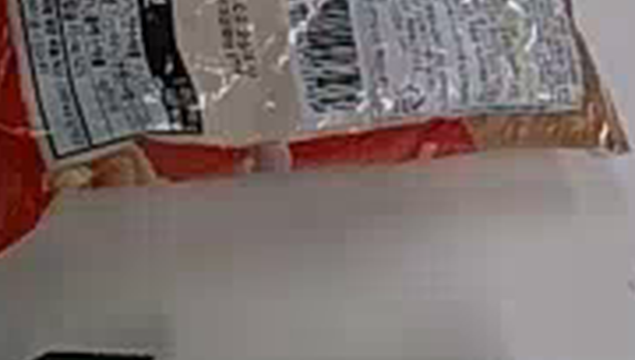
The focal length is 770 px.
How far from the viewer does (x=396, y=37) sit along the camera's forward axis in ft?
0.718

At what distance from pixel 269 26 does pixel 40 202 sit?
0.232 ft

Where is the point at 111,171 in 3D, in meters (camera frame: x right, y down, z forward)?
(-0.048, -0.002, 0.189)

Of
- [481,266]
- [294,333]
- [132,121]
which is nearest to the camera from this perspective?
[132,121]

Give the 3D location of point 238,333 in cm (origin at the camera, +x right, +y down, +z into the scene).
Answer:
(-2.1, 4.2, 21.7)

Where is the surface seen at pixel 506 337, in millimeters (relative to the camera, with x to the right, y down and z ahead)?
(63, 52, 250)

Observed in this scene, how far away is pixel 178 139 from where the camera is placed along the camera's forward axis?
19.2 centimetres

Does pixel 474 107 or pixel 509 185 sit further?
pixel 509 185

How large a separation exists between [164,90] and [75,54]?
21 millimetres

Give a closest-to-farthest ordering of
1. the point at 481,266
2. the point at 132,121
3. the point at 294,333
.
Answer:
the point at 132,121, the point at 294,333, the point at 481,266

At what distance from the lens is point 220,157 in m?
0.199

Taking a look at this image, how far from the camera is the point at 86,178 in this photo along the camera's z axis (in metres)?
0.187

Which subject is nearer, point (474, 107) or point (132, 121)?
point (132, 121)

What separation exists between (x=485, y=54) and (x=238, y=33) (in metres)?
0.078

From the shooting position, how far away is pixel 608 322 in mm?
270

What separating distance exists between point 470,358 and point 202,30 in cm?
13.0

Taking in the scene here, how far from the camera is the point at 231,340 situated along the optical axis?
0.215m

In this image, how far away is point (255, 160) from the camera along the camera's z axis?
20.3 cm

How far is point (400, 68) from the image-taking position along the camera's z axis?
0.217 metres

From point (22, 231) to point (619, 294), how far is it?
0.204 meters

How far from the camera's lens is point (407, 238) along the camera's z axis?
250 mm

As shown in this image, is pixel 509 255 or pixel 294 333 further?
pixel 509 255
